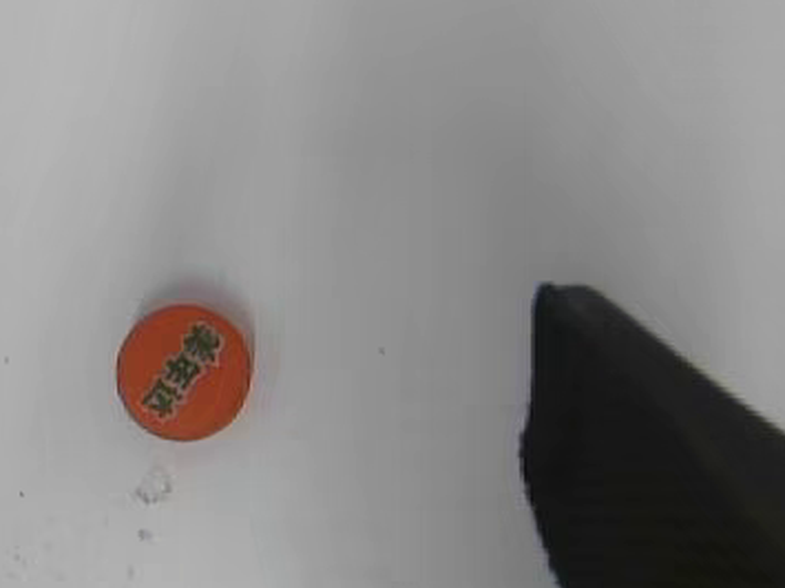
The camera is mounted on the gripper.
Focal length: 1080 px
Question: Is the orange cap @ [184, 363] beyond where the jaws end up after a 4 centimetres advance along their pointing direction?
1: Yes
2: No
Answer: 1

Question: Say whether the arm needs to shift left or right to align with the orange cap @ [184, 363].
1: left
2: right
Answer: 1

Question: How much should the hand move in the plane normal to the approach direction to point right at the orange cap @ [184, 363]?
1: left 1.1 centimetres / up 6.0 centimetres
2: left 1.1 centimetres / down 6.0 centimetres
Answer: 2

